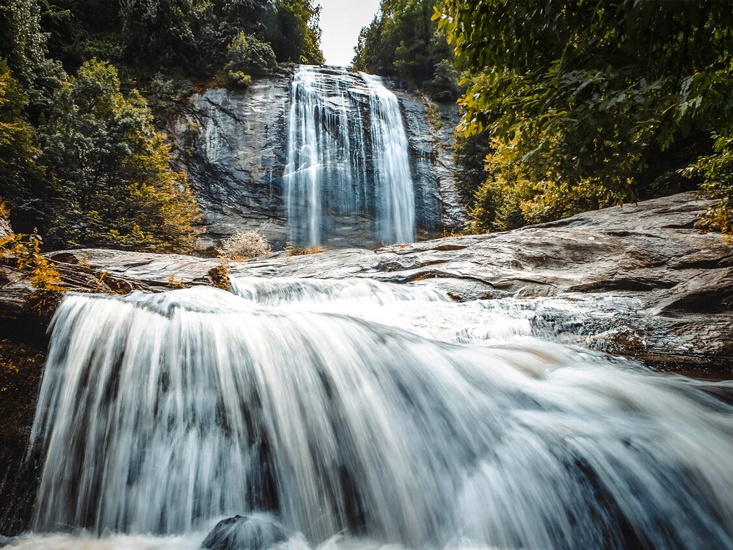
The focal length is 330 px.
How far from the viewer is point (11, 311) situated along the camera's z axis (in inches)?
92.0

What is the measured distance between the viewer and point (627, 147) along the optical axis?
3254mm

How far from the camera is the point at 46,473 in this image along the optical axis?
1967 mm

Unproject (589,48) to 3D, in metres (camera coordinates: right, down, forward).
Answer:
(1.76, -1.78, 2.55)

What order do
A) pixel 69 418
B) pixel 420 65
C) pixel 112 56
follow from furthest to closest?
pixel 420 65 > pixel 112 56 > pixel 69 418

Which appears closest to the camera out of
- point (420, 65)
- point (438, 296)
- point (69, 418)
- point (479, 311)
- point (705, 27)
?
point (69, 418)

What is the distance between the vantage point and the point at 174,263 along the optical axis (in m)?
6.96

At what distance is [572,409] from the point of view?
2.39 m

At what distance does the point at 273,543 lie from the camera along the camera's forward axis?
167 cm

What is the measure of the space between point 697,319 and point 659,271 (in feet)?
7.79

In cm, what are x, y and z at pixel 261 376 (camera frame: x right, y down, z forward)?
(-79, 76, 250)

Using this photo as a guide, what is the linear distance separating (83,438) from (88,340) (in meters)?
0.68

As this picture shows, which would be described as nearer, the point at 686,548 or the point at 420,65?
the point at 686,548

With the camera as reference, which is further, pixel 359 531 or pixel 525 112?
pixel 525 112

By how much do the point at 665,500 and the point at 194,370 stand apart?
293cm

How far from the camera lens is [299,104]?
19.2 m

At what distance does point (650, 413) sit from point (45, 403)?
4.06 meters

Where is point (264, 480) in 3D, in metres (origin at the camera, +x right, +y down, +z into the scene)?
(-0.61, 1.24, 2.02)

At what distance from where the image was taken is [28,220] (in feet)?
30.4

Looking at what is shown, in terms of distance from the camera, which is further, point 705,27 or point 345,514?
point 705,27

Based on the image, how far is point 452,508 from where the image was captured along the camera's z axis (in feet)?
6.14

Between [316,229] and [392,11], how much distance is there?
16.1 metres

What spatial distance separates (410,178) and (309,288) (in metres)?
15.2
